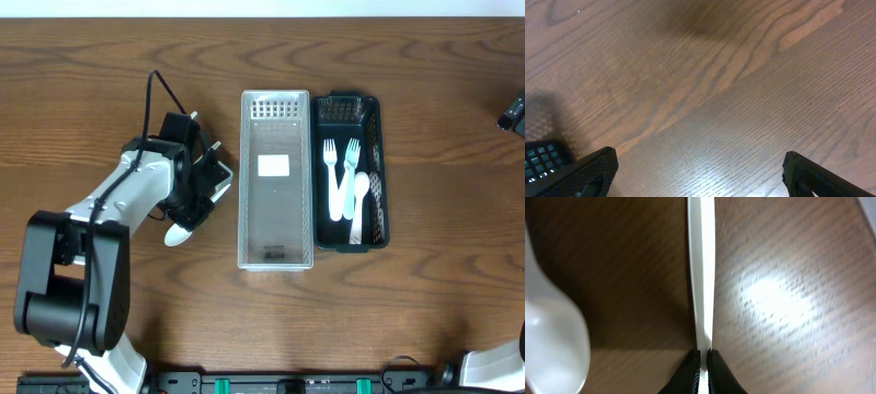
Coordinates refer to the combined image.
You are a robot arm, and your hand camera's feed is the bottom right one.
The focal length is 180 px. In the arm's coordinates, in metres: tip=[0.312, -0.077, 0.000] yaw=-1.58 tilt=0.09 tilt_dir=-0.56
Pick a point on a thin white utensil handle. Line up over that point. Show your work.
Thin white utensil handle: at (701, 268)
Spot straight below the gripper: (699, 348)
Gap right in the picture ~ 0.001 m
Gap up in the picture ~ 0.047 m
Picture right, in the arm's axes = (cos(yaw), sin(yaw)) = (cos(-1.58), sin(-1.58)) = (-0.009, -1.000)
Picture up, in the arm's axes = (-sin(yaw), cos(yaw)) = (1.000, -0.009)
Move = gap right * picture right + gap up * picture up = 0.001 * (-0.009, -1.000) + 0.047 * (1.000, -0.009) = (0.047, -0.001) m
Target = tip + move = (0.312, -0.077) + (0.047, -0.001) = (0.359, -0.078) m
Distance to move = sqrt(0.047**2 + (-0.001)**2) = 0.047 m
Lined up before moving (within 0.02 m)? 0.047 >= 0.02, so no
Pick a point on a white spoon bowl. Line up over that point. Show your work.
White spoon bowl: at (549, 339)
Spot straight below the gripper: (699, 348)
Gap right in the picture ~ -0.071 m
Gap up in the picture ~ 0.016 m
Picture right, in the arm's axes = (cos(yaw), sin(yaw)) = (cos(-1.58), sin(-1.58)) = (-0.009, -1.000)
Picture up, in the arm's axes = (-sin(yaw), cos(yaw)) = (1.000, -0.009)
Move = gap right * picture right + gap up * picture up = -0.071 * (-0.009, -1.000) + 0.016 * (1.000, -0.009) = (0.017, 0.071) m
Target = tip + move = (0.312, -0.077) + (0.017, 0.071) = (0.329, -0.006) m
Distance to move = sqrt(0.017**2 + 0.071**2) = 0.073 m
Lined up before moving (within 0.02 m)? 0.073 >= 0.02, so no
